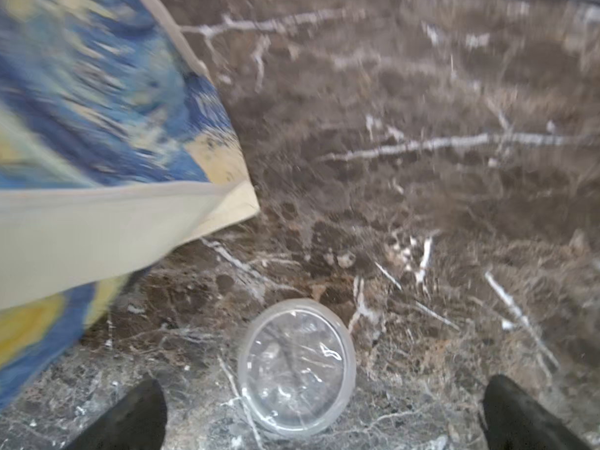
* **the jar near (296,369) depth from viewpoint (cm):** 22.3
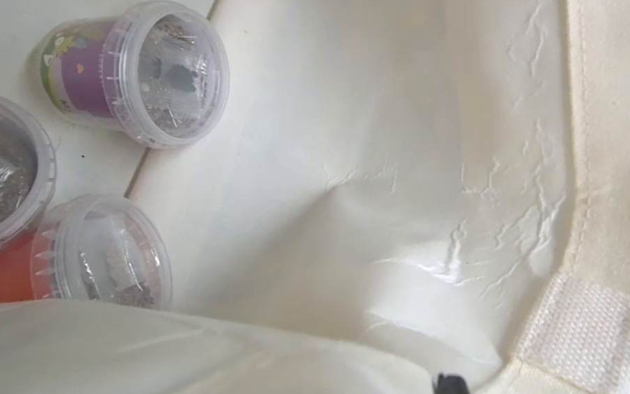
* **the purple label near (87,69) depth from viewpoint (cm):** 25.3
